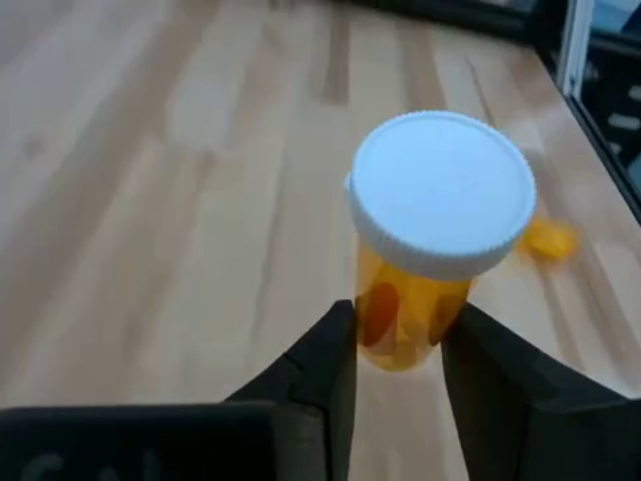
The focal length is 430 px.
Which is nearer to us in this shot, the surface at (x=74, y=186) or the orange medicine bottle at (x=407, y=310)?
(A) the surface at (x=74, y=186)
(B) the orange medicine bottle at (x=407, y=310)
(B)

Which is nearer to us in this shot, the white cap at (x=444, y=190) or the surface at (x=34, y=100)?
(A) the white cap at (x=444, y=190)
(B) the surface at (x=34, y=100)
(A)

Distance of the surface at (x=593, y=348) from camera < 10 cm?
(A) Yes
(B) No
(B)

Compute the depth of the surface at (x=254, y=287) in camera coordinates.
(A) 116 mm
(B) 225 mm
(B)

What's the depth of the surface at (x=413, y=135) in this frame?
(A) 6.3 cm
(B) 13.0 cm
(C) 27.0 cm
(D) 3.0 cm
(A)

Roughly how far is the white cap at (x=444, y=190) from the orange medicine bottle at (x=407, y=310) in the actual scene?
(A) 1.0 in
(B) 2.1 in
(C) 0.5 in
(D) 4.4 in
(A)

